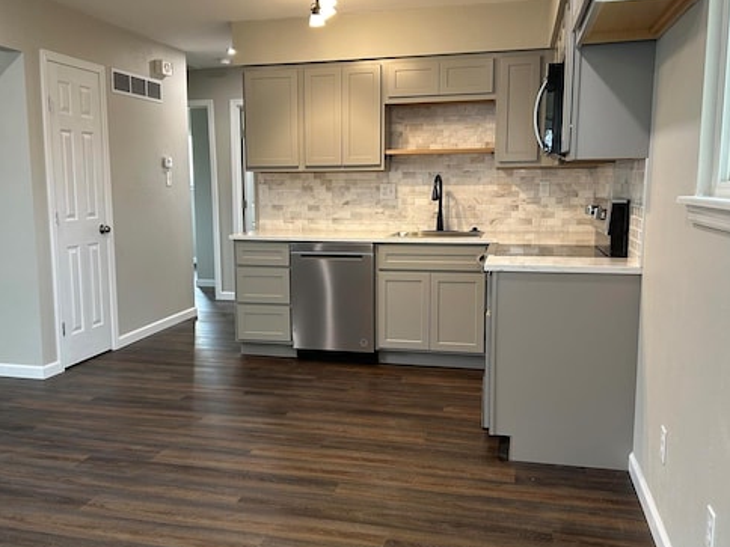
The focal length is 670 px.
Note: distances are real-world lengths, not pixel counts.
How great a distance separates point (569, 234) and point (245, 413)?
268 cm

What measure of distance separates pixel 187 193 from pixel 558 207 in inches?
130

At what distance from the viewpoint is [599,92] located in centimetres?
281

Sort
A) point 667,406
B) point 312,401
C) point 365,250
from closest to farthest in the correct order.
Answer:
point 667,406 → point 312,401 → point 365,250

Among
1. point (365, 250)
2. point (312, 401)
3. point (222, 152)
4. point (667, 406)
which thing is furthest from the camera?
point (222, 152)

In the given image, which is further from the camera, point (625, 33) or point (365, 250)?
point (365, 250)

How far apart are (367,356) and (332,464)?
189 centimetres

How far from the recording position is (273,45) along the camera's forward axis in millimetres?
4968

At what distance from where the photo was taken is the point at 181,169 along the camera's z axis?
6009 mm

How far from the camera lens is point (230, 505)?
8.51 feet

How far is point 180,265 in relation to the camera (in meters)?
6.03

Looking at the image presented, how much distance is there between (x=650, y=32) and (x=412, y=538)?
2.09m

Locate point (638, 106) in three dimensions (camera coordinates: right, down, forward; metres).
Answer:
(1.10, -0.67, 2.77)

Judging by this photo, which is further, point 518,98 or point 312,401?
point 518,98

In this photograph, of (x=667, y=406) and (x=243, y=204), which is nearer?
(x=667, y=406)

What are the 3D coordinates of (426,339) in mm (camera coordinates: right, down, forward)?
(416, 458, 4618)

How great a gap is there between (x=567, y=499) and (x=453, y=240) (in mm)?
2127

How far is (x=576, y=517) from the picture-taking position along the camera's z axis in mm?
2537

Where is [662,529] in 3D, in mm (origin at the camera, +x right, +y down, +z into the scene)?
(993, 859, 2288)

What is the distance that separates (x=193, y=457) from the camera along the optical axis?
3.06m

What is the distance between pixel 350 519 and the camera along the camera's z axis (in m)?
2.51

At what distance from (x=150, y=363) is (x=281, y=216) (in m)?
1.58

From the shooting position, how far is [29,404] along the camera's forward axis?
3797mm
